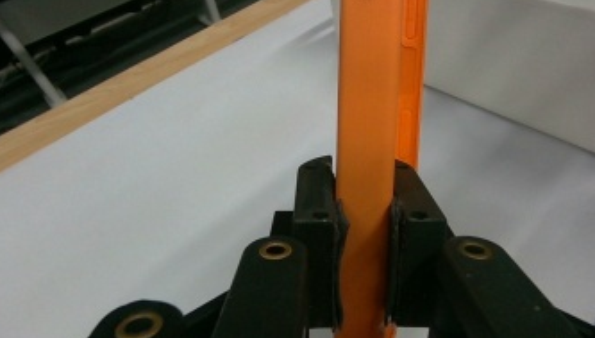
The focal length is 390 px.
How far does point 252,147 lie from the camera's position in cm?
30.9

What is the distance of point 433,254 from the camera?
76 mm

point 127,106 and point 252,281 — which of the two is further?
point 127,106

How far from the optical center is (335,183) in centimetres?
9.5

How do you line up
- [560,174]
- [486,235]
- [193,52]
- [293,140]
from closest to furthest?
[486,235] → [560,174] → [293,140] → [193,52]

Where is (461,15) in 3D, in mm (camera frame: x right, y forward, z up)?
(110, 255, 103)

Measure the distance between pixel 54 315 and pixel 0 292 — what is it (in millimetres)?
49

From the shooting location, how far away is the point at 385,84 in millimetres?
78

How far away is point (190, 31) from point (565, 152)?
6.044 feet

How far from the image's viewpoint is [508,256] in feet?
0.223

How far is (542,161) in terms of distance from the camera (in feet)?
0.829

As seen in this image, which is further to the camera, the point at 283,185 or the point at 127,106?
the point at 127,106

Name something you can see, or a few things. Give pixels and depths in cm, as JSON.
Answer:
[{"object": "orange case", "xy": [376, 97], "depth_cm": 7.8}, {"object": "white tray", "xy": [563, 61], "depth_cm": 22.4}]

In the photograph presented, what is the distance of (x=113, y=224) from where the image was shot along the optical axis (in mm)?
277

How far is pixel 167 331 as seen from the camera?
57 millimetres

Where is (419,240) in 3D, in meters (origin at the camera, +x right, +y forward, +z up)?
(0.024, 0.075, -0.014)

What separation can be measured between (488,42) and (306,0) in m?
0.306

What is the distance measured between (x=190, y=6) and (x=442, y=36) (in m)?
2.007
